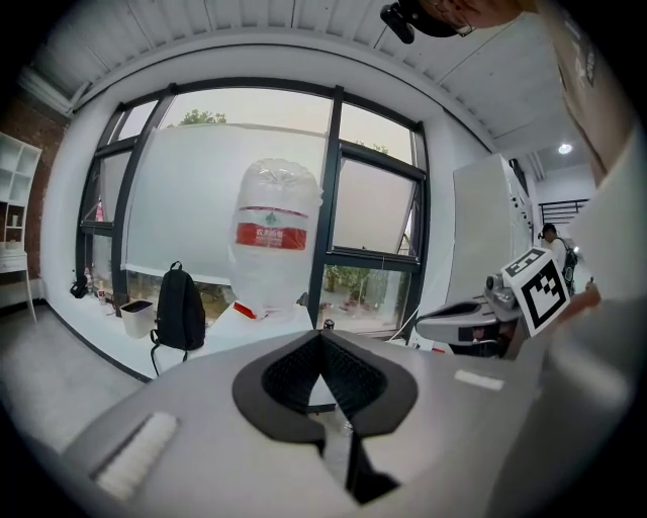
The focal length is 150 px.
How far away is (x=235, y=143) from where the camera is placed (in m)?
0.903

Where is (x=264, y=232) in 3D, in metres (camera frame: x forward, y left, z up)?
(0.360, 0.139, 0.060)

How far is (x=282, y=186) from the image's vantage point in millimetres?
370

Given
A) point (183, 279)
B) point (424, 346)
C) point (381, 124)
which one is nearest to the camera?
point (183, 279)

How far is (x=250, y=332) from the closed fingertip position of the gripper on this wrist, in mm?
346

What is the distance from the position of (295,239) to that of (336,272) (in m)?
0.813

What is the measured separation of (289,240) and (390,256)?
965mm

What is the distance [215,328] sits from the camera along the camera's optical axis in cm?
34.3

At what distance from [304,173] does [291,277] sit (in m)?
0.298

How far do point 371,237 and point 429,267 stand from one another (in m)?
0.570

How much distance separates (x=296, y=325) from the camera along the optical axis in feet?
1.436

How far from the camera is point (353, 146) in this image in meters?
1.004

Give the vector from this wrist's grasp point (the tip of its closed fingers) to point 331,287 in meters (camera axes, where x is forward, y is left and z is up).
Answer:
(1.066, -0.072, -0.193)

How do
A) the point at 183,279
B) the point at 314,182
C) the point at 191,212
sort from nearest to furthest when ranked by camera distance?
the point at 314,182 < the point at 183,279 < the point at 191,212

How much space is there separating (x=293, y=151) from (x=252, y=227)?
3.135ft

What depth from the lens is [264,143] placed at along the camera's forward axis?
950 mm

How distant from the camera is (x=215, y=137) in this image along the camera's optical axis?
865 mm

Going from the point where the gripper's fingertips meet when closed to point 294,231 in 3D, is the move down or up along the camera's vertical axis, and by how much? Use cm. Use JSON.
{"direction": "up", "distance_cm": 11.9}

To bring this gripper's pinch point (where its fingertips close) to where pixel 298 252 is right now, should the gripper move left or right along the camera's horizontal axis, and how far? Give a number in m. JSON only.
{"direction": "left", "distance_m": 0.068}

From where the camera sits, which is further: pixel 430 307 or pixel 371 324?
pixel 371 324

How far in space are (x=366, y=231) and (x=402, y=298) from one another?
760mm

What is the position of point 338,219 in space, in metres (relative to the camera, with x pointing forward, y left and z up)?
(1.129, -0.131, 0.283)

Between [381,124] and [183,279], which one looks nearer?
[183,279]

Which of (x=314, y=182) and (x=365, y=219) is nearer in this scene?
(x=314, y=182)

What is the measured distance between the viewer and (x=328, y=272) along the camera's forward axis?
115.2 cm

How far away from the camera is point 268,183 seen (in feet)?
1.184

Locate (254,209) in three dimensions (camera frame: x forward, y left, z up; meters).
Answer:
(0.359, 0.168, 0.117)
